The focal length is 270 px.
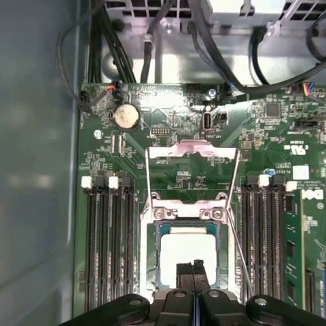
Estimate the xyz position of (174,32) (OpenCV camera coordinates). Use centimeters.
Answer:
(1.1, -12.0, 24.7)

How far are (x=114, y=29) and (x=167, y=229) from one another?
18.6cm

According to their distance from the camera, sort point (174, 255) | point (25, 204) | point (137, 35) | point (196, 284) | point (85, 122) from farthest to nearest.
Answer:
point (137, 35) > point (85, 122) > point (174, 255) > point (25, 204) > point (196, 284)

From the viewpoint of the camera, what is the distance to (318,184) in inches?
8.55

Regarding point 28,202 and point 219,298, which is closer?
point 219,298

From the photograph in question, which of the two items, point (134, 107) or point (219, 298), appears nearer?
point (219, 298)

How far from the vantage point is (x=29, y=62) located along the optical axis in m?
0.155

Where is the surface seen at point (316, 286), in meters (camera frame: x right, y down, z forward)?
(0.124, 0.099, 0.208)

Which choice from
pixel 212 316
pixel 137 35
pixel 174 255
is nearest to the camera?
pixel 212 316

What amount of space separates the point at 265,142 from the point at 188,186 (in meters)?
0.074

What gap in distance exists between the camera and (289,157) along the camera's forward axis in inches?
8.66

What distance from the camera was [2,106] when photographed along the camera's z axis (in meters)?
0.131

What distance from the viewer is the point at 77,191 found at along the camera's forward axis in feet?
0.728

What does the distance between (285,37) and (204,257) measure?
0.209 metres

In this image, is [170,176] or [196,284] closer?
[196,284]

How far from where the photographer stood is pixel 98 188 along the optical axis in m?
0.208

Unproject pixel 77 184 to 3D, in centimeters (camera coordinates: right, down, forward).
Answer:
(-7.0, 1.7, 22.3)

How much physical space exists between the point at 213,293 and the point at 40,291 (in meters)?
0.116

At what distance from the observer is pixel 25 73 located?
0.499 feet

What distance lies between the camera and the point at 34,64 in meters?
0.161

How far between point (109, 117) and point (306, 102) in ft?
0.546

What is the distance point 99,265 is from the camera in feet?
0.700
